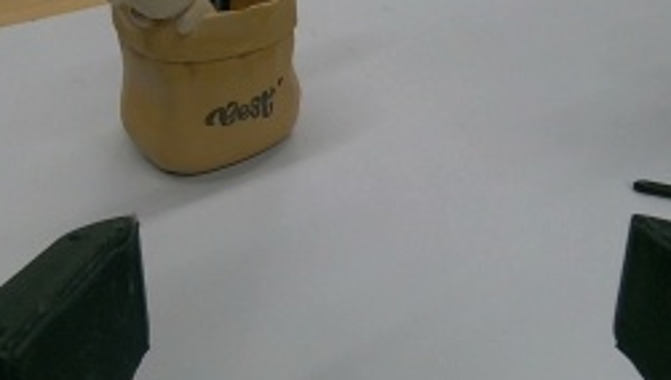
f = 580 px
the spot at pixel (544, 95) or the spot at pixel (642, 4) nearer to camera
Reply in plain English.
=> The spot at pixel (544, 95) and the spot at pixel (642, 4) differ in depth, and the closer of them is the spot at pixel (544, 95).
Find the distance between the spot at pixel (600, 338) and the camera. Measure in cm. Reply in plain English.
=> Measured from the camera, the spot at pixel (600, 338) is 21.7cm away.
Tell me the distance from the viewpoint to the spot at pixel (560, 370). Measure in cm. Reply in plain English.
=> Looking through the camera, the spot at pixel (560, 370) is about 20.6cm away.
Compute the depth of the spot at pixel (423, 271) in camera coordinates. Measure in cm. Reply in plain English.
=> The spot at pixel (423, 271) has a depth from the camera of 23.6cm.
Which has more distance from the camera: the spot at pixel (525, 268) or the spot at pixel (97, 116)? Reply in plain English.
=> Between the spot at pixel (97, 116) and the spot at pixel (525, 268), the object deeper in the scene is the spot at pixel (97, 116).
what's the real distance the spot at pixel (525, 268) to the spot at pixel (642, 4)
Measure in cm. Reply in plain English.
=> The spot at pixel (642, 4) lies at a distance from the spot at pixel (525, 268) of about 29.2cm.
